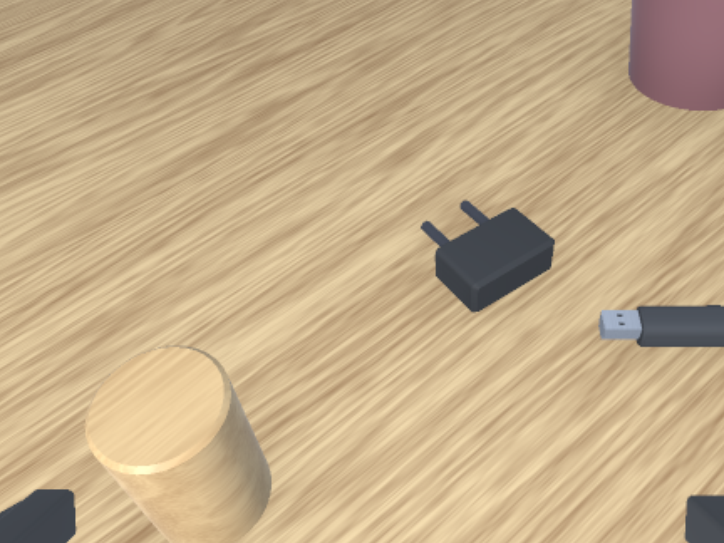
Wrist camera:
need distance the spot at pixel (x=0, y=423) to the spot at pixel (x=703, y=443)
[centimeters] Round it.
About 23 cm
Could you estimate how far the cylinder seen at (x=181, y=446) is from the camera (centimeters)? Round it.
About 16 cm
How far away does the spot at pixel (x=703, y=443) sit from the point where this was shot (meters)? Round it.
About 0.20 m
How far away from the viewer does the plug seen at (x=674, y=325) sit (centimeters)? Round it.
About 22 cm
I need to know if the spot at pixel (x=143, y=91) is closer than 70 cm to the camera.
Yes
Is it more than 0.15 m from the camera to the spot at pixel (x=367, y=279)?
Yes
